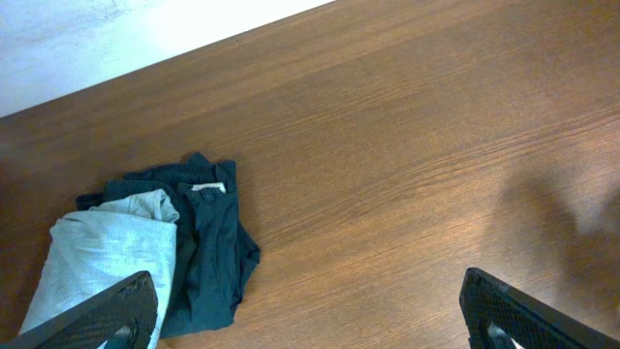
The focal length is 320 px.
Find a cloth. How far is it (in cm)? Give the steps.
Pixel: (112, 238)
Edges: (48, 255), (172, 270)
Size in pixels = √((172 − 48)² + (270 − 255)²) = 125 px
Physical size ≈ 16.7 cm
Depth = focal length × physical size / size in pixels = 320 × 16.7 / 125 = 42.8 cm
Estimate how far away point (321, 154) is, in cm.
52.2
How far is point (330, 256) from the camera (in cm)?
46.9
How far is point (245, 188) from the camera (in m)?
0.516
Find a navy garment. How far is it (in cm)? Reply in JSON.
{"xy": [218, 251], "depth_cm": 42.3}
